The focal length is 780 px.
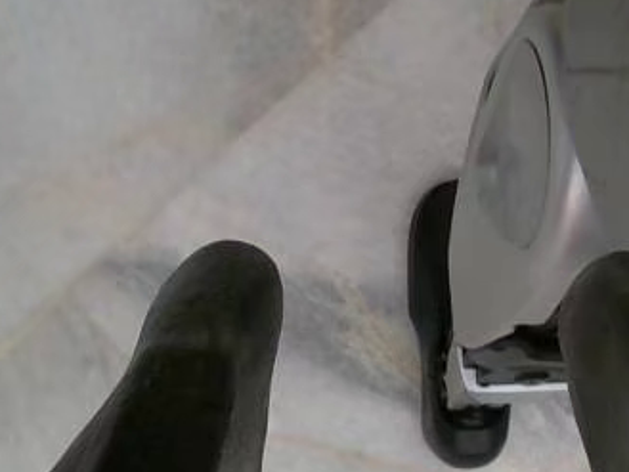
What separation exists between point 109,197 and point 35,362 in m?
0.13

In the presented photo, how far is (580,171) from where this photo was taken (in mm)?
188

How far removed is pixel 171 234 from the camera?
0.57 metres

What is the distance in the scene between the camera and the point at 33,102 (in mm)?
573

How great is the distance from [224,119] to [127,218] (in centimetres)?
10.0

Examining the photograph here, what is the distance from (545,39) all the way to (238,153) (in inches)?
14.86

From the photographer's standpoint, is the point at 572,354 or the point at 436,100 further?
the point at 436,100

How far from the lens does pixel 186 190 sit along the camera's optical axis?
0.57m

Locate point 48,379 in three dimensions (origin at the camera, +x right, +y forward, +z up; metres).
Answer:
(-0.194, 0.577, -0.106)

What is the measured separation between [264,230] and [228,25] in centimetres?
14.7

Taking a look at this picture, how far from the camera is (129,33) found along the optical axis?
1.860ft

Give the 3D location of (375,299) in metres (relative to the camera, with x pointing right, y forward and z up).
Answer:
(0.044, 0.557, -0.046)

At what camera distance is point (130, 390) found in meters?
0.07

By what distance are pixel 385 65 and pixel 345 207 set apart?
4.10 inches

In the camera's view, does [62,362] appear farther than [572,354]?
Yes

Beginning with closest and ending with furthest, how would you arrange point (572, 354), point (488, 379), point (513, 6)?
point (572, 354) < point (488, 379) < point (513, 6)

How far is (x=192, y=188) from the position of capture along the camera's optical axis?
1.858 feet

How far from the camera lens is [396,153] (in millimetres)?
554

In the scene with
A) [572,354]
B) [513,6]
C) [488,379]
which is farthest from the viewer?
[513,6]

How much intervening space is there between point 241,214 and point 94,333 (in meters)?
0.14

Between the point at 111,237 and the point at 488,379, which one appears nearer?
the point at 488,379

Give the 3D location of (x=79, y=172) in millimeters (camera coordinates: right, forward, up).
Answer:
(-168, 572, 44)

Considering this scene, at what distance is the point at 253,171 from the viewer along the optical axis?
56.3cm
